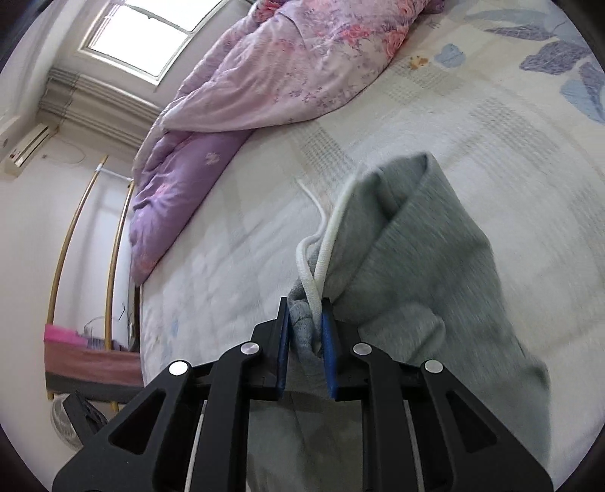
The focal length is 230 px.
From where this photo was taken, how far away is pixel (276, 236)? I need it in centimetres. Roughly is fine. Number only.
35
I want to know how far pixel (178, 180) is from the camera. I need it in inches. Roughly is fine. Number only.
23
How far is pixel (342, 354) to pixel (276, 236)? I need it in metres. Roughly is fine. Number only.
0.29
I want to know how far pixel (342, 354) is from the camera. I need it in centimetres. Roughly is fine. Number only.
7
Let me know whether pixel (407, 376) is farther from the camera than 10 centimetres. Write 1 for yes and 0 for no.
0
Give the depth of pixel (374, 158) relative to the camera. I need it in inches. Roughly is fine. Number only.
11
